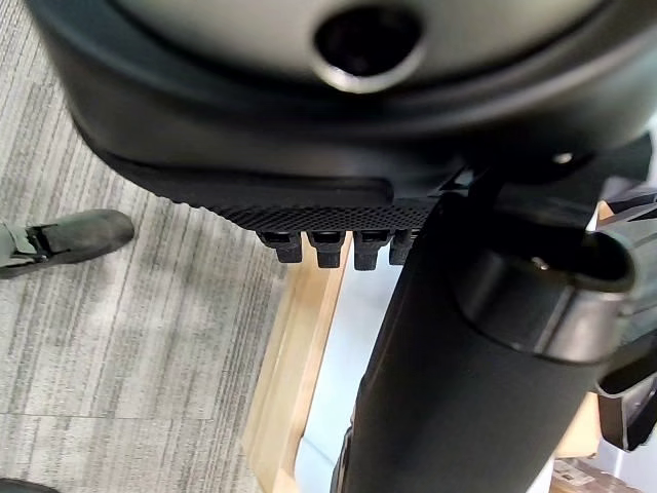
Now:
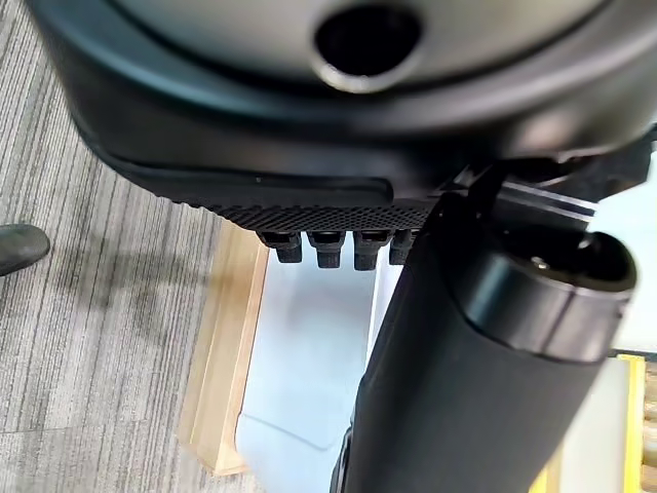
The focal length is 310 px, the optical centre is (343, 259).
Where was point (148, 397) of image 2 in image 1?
[216, 396]
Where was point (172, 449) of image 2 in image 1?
[237, 455]
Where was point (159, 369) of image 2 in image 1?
[230, 367]
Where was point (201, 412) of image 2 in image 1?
[264, 426]
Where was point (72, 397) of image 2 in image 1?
[143, 388]
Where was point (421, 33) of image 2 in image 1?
on the gripper
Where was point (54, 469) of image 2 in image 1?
[121, 459]
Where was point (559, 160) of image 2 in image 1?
on the gripper
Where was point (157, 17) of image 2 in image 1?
on the gripper
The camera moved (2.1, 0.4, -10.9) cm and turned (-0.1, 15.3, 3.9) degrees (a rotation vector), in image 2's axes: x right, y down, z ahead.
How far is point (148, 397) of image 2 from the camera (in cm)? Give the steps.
Match in image 1: (216, 396)
Lens distortion: small
Corrected for the turn = (216, 396) rotated by (0.1, -15.3, -3.9) degrees = (117, 430)
Shift in y = 430 − 397 = 33 px
Pixels from centre = 430 − 259 = 171 px
Depth = (focal length × move down − pixels from centre × move ahead) ÷ shift = (310 × 0.4 − 171 × (-10.9)) ÷ 33 = (124 − (-1863.9)) ÷ 33 = 1987.9 ÷ 33 = 60.2 cm
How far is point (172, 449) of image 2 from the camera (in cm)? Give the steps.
Match in image 1: (237, 455)
Lens distortion: small
Corrected for the turn = (237, 455) rotated by (0.1, -15.3, -3.9) degrees = (149, 492)
Shift in y = 492 − 449 = 43 px
Pixels from centre = 492 − 259 = 233 px
Depth = (focal length × move down − pixels from centre × move ahead) ÷ shift = (310 × 0.4 − 233 × (-10.9)) ÷ 43 = (124 − (-2539.7)) ÷ 43 = 2663.7 ÷ 43 = 61.9 cm
